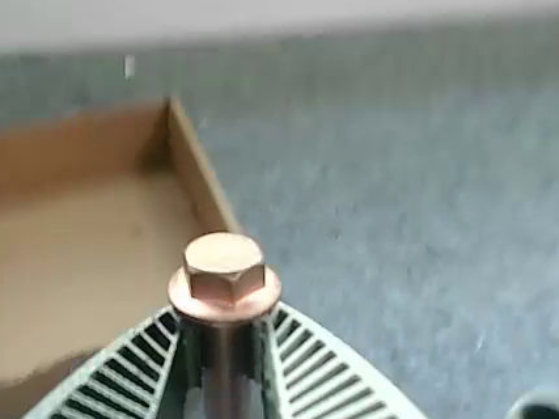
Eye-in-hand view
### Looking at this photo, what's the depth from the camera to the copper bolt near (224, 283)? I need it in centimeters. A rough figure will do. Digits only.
11

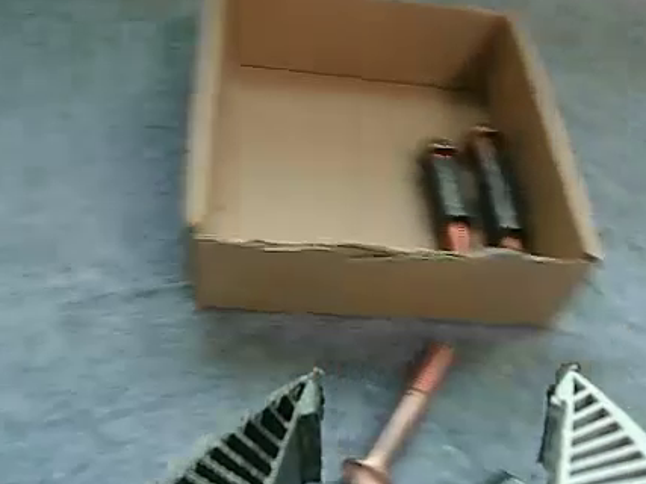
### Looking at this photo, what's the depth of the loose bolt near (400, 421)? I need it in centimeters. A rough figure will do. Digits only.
24

